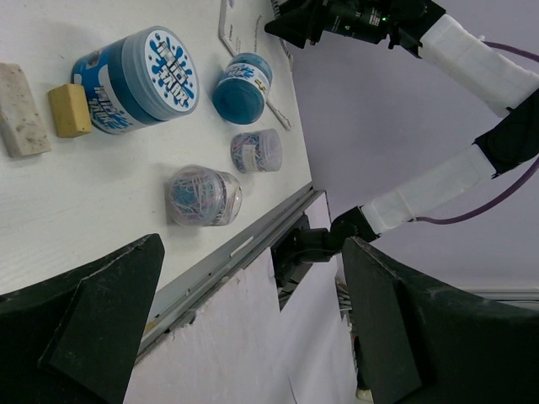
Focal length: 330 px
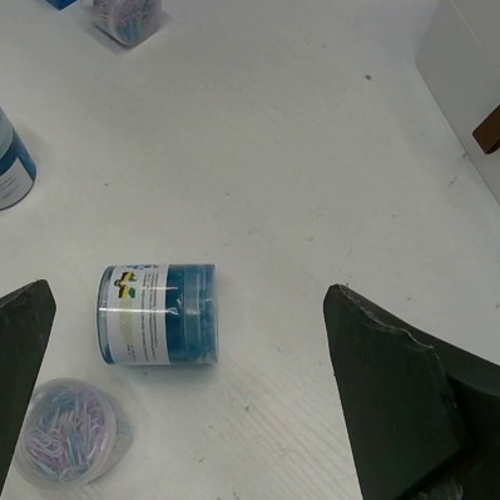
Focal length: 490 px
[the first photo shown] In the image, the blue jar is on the left.
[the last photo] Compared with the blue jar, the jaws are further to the right in the image.
